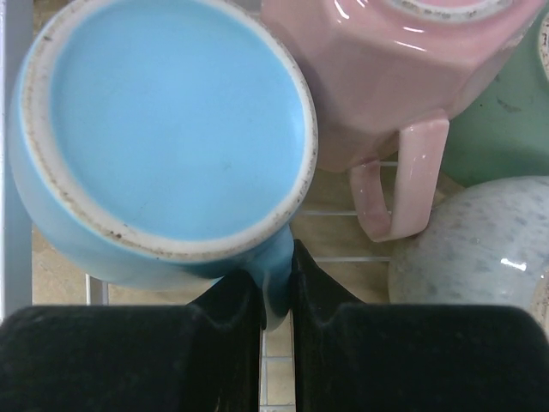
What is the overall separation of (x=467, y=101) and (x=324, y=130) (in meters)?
0.043

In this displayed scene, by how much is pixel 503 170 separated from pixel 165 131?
0.491ft

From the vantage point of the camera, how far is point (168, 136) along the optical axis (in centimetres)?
6.4

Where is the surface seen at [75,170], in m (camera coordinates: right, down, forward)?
(-0.037, -0.007, 0.059)

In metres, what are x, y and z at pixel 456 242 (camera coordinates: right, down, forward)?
(0.061, 0.011, 0.116)

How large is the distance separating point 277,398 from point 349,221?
12.8 centimetres

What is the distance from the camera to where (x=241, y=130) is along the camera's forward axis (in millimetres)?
69

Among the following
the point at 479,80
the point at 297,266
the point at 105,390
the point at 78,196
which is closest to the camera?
the point at 105,390

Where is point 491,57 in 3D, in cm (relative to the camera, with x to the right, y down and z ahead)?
(4.9, -3.5, 7.7)

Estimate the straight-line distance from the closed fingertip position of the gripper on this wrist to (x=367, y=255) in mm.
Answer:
98

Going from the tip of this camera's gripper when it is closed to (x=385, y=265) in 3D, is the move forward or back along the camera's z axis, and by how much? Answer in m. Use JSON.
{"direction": "forward", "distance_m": 0.077}

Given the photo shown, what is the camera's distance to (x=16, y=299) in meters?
0.116

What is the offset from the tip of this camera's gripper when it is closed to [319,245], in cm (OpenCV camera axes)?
(2.7, 0.8, 7.4)

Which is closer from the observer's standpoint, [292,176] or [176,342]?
[176,342]

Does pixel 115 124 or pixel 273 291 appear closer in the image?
pixel 115 124

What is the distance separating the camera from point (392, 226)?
0.428 ft

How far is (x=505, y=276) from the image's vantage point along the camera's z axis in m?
0.104

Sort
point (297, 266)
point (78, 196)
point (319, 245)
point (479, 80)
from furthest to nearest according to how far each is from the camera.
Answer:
point (319, 245) > point (297, 266) > point (479, 80) > point (78, 196)

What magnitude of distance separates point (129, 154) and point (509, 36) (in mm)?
86

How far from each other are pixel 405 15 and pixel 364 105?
2.5 cm

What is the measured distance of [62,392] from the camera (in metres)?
0.030

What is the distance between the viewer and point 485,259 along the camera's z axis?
0.108 metres

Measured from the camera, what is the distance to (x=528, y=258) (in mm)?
103

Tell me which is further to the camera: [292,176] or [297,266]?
[297,266]

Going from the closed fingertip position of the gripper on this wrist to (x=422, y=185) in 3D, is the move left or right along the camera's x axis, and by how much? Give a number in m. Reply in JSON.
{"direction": "right", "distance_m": 0.049}

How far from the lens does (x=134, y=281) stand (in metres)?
0.081

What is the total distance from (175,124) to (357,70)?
4.7cm
